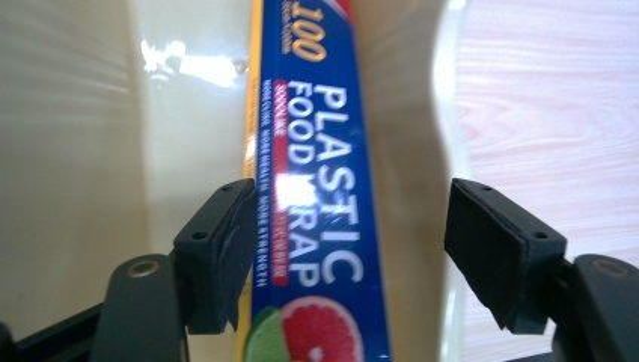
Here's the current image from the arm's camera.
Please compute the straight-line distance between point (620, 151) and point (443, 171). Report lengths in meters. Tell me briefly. The direct distance between point (620, 151) and point (443, 171) works out to 0.328m.
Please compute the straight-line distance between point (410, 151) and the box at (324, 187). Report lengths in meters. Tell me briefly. The direct distance between point (410, 151) and the box at (324, 187) works out to 0.041m.
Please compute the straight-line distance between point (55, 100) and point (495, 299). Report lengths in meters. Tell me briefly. The direct distance between point (55, 100) and point (495, 299) works out to 0.176m.
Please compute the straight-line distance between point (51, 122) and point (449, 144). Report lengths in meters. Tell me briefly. The direct distance between point (51, 122) and point (449, 144) works out to 0.160m.
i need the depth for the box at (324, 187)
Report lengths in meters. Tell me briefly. The depth of the box at (324, 187) is 0.133m.
